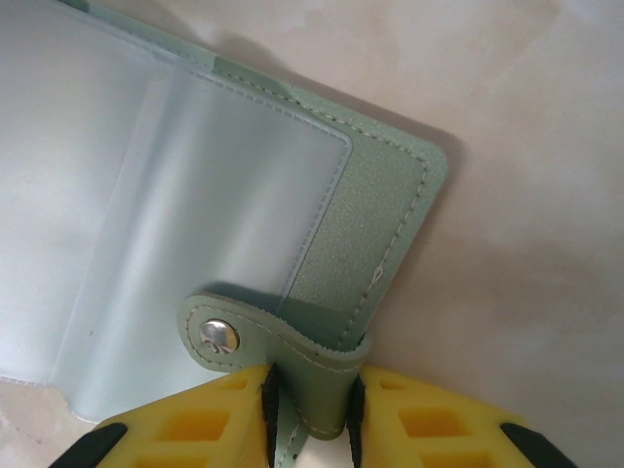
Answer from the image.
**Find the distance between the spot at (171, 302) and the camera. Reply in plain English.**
It's roughly 9.6cm from the lens.

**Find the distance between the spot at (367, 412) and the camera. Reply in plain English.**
It's roughly 7.4cm from the lens.

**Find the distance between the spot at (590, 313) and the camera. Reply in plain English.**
It's roughly 7.3cm from the lens.

